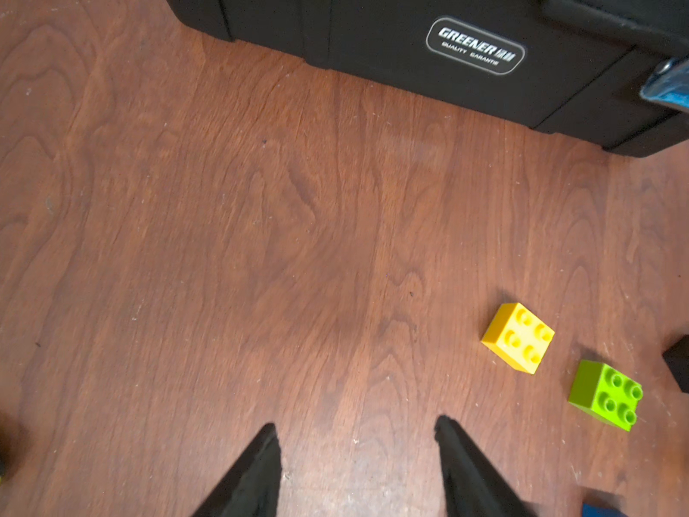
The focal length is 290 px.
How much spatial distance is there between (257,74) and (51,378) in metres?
0.219

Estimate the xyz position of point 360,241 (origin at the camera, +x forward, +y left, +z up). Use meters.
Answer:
(0.203, -0.012, 0.011)

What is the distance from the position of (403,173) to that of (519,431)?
0.627ft

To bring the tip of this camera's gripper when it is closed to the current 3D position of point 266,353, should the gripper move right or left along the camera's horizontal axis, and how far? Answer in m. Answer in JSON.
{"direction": "left", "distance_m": 0.056}

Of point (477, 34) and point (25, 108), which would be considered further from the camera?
point (25, 108)

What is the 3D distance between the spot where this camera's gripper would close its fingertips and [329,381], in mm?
98

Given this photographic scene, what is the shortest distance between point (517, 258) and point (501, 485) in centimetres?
18.4

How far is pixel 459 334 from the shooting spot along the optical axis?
0.655 ft

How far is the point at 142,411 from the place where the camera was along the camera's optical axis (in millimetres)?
179

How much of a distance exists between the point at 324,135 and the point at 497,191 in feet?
0.449

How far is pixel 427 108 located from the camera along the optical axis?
22.0cm

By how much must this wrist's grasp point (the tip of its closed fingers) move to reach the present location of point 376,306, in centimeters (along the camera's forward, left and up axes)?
(10.3, -1.5, 2.0)

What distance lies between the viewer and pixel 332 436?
184mm

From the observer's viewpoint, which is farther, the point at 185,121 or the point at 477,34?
the point at 185,121

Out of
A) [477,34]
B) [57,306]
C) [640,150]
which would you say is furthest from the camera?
[640,150]

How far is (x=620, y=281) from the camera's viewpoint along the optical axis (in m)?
0.216

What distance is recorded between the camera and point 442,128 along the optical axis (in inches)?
8.64

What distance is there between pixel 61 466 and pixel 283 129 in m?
0.229

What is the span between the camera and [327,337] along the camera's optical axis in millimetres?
192

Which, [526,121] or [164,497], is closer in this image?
[164,497]

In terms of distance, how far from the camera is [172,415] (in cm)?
18.0

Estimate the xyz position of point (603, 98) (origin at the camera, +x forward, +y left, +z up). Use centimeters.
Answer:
(17.5, -16.8, 9.7)

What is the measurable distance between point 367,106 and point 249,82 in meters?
0.086

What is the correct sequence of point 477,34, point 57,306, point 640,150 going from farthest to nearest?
point 640,150 → point 57,306 → point 477,34

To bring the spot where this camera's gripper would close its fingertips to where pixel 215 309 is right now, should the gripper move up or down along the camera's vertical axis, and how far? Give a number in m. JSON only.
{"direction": "up", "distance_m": 0.021}

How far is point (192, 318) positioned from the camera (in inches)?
7.41

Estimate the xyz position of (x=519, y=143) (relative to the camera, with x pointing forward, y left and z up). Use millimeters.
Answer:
(224, -142, 87)
